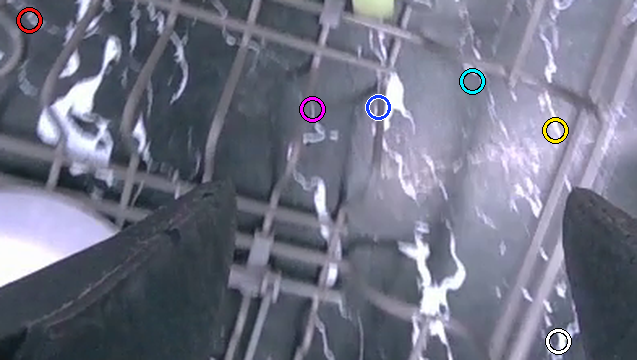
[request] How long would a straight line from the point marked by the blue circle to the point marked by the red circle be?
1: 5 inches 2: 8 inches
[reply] 1
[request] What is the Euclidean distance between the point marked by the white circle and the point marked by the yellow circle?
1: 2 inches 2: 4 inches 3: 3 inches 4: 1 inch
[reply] 2
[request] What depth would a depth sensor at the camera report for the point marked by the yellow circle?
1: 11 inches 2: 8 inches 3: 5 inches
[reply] 1
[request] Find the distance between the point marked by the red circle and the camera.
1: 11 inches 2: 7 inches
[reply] 1
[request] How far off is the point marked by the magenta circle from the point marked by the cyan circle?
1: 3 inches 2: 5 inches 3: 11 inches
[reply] 1
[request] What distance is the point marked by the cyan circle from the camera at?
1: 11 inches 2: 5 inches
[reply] 1
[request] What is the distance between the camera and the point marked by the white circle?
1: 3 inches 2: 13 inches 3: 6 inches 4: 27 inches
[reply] 2
